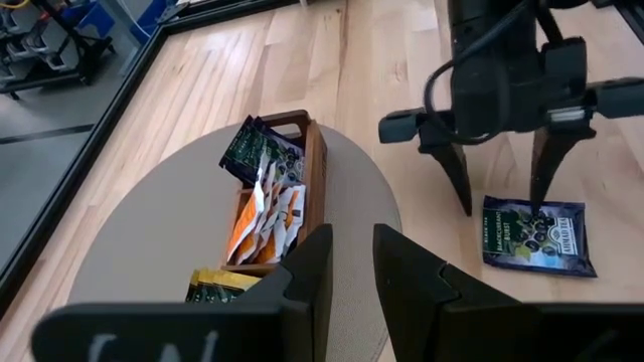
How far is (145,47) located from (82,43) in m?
2.623

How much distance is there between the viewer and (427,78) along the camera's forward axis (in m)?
0.404

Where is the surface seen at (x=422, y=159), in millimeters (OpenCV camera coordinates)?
(102, -26, 340)

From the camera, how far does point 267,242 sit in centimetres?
26.1

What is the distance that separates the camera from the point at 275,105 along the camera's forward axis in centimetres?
45.7

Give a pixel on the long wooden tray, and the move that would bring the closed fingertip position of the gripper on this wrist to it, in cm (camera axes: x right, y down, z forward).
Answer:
[314, 151], offset (-2.0, -5.2, 22.0)

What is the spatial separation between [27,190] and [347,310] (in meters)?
2.560

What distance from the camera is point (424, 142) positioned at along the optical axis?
0.268m

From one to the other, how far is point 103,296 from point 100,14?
11.075ft

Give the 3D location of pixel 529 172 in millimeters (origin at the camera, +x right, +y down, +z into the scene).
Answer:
(190, -11, 300)

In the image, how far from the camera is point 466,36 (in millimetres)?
226

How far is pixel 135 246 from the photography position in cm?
38.2

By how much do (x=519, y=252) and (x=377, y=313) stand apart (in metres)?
0.125

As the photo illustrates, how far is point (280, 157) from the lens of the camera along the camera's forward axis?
333mm

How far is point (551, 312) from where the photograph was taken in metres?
0.035

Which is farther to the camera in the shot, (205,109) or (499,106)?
(205,109)

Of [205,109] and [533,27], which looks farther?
[205,109]

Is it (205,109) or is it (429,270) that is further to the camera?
(205,109)
